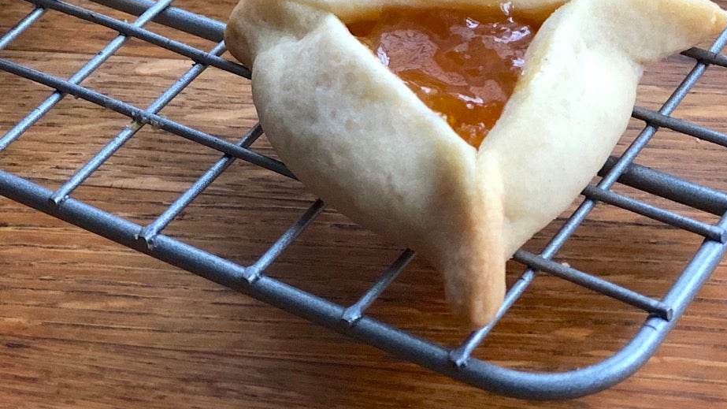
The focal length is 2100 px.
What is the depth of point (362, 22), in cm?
31.7
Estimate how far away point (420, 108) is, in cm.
29.7
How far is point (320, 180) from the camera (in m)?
0.302
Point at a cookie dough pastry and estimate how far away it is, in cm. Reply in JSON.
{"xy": [453, 103], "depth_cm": 30.3}
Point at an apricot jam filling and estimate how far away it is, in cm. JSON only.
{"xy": [454, 60], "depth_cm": 31.0}
